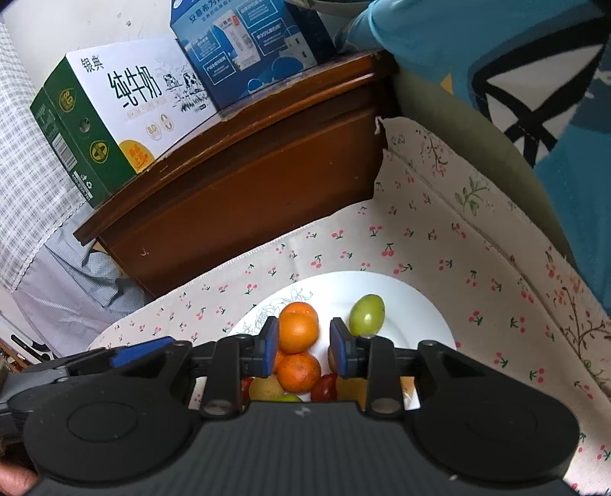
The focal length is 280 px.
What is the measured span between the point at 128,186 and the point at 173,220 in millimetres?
79

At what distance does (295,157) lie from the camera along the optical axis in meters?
0.309

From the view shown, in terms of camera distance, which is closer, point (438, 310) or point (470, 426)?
point (470, 426)

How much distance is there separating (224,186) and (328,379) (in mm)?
249

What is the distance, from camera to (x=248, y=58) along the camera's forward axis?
0.411m

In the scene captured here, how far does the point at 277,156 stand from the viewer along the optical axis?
0.307m

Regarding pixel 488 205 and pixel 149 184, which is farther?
pixel 149 184

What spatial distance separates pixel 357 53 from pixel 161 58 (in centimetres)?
34.0

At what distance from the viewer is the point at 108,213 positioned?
0.315 meters

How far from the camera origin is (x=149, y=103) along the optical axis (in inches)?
12.84

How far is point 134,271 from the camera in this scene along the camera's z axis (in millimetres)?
405

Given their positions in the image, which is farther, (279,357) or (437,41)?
(279,357)

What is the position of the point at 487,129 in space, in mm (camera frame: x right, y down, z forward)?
(109, -75, 129)

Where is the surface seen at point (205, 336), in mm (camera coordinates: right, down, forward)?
(-107, 88, 296)

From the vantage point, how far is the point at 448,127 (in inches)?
7.09

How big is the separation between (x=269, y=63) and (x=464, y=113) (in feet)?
1.280

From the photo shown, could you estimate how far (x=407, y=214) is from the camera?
28.2 cm

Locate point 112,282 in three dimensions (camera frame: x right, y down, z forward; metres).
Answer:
(-0.446, 0.061, 0.562)

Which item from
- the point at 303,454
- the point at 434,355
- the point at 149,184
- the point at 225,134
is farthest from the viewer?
the point at 149,184

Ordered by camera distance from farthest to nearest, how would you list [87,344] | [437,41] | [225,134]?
[87,344] > [225,134] > [437,41]

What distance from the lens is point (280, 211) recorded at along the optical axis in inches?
13.96

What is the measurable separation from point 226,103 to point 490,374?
591mm
